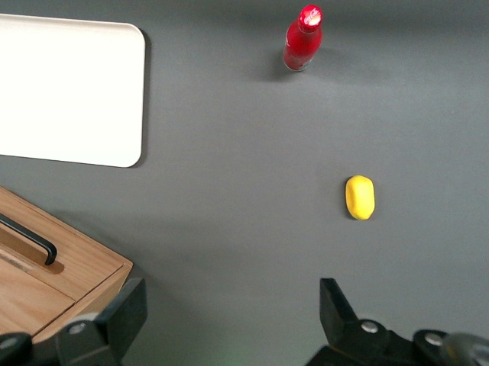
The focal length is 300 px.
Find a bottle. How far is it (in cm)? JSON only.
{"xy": [304, 33], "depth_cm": 39.0}
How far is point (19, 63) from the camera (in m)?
0.562
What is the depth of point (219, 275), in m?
0.603
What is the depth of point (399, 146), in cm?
54.5
